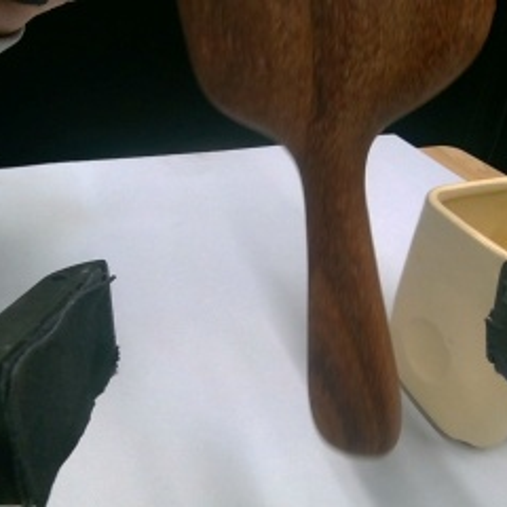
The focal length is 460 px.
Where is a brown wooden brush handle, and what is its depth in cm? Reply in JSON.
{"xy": [351, 374], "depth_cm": 14.2}
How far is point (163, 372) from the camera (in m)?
0.259
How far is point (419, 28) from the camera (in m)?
0.114
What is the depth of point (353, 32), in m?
0.114
